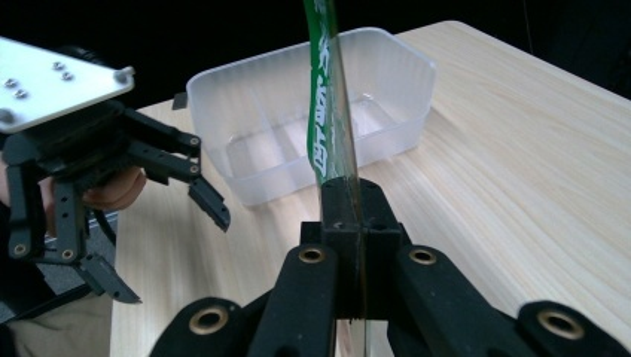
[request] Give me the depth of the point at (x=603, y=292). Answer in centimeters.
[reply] Approx. 23.9 centimeters
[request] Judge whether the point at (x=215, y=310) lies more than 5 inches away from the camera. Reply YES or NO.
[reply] NO
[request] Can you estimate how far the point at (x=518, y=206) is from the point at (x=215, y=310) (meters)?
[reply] Approx. 0.321 meters
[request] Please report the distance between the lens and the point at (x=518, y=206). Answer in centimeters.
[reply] Approx. 30.1 centimeters
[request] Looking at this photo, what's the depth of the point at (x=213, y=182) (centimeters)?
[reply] Approx. 37.1 centimeters
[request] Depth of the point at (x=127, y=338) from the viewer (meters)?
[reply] Approx. 0.258 meters
